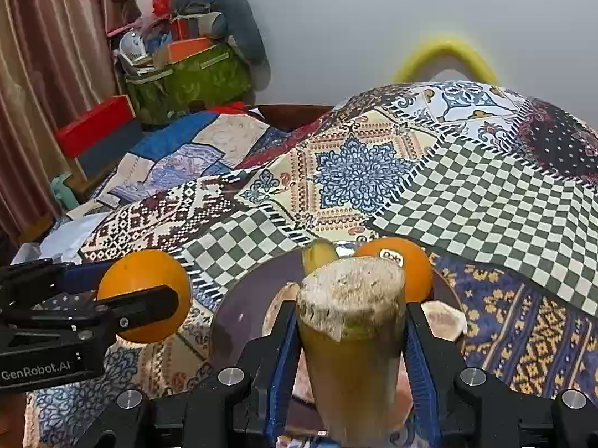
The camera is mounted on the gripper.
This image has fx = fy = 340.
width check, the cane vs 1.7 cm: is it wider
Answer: yes
